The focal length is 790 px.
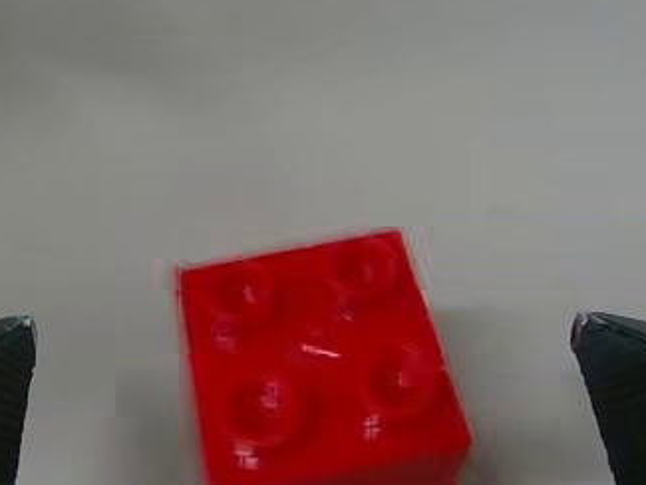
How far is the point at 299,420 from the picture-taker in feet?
0.305

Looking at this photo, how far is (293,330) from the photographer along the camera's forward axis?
10.2 centimetres

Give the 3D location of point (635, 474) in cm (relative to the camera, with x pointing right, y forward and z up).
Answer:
(3.4, 9.1, -2.6)

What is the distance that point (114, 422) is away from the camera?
0.375ft

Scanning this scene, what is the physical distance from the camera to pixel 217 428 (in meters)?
0.094

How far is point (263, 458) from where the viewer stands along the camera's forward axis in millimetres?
92

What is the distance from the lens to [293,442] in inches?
3.66

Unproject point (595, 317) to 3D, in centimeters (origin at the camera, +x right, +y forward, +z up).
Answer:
(3.3, 10.1, -0.9)

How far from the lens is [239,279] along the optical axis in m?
0.106

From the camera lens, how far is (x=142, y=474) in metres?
0.113

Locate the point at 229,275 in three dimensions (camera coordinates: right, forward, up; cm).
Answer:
(-1.3, 10.6, -0.4)

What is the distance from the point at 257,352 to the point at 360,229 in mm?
39

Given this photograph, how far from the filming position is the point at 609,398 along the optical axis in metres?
0.096
